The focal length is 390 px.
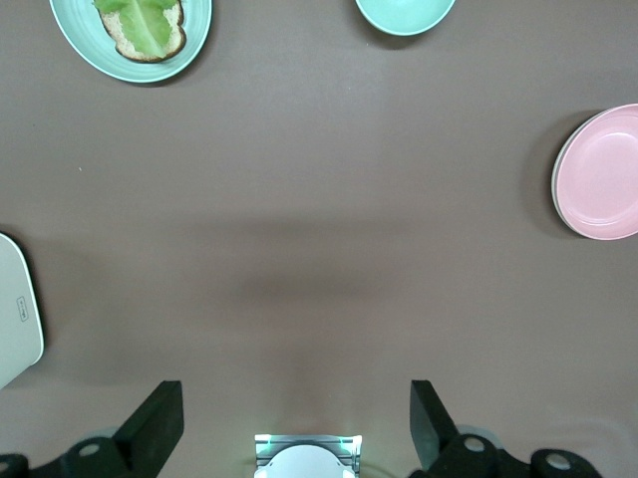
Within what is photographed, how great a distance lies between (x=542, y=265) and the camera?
2.052 feet

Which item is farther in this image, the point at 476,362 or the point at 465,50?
the point at 476,362

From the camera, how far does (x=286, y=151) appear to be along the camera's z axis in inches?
22.14

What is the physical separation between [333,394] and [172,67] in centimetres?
57.5

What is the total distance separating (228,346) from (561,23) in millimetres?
690

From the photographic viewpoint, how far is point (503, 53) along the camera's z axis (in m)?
0.535

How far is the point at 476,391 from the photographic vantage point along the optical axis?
2.262ft

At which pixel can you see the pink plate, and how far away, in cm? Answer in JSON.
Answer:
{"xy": [603, 169], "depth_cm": 57.6}

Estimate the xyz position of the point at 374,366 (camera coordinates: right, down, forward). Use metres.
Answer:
(0.090, 0.214, 0.667)

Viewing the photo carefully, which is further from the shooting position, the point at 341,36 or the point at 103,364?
the point at 103,364

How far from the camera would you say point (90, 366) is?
651mm

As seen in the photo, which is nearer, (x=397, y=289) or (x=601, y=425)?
(x=397, y=289)

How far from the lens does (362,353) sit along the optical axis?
659mm

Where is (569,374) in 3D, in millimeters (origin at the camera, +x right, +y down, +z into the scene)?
(443, 236, 686)

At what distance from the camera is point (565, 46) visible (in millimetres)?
535

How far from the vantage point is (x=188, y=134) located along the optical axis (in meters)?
0.551

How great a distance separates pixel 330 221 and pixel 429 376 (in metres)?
0.331

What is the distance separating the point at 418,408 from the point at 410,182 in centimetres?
48.0
